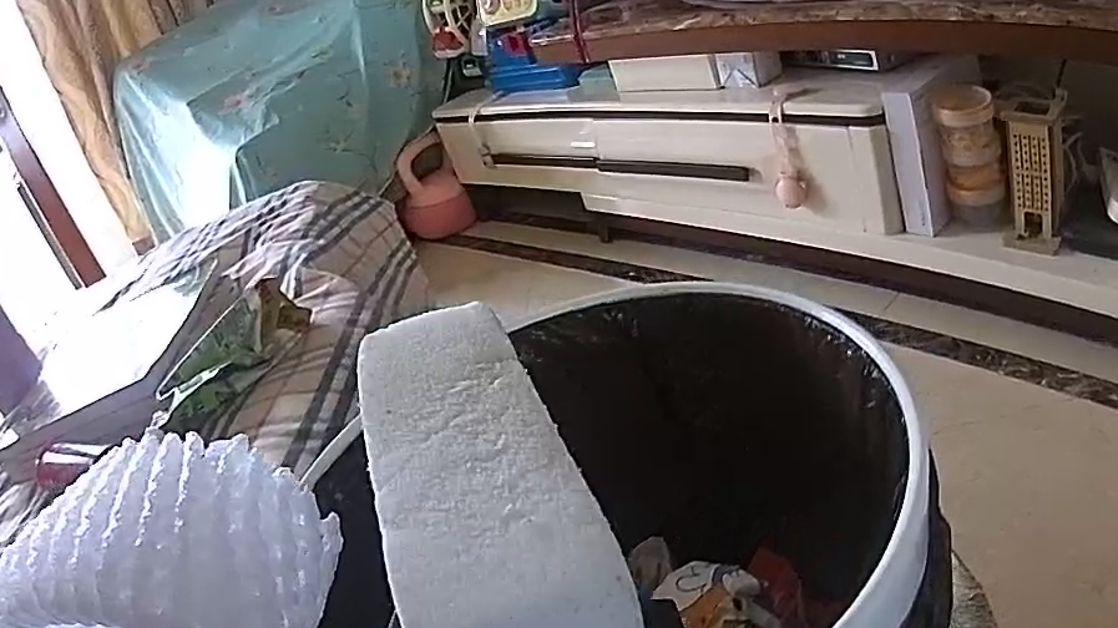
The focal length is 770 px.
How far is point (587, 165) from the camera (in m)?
1.429
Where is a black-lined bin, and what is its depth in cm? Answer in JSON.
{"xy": [888, 436], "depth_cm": 20.6}
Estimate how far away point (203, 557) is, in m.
0.132
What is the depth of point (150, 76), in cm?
191.6
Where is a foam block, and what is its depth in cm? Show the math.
Location: (500, 547)
Opposite edges: (393, 599), (604, 515)
Apparent size = sqrt((604 - 393)**2 + (599 - 515)**2) = 227 px
Physical size ~ 3.0 cm
Depth = focal length * physical size / apparent size = 770 * 3.0 / 227 = 10.2 cm
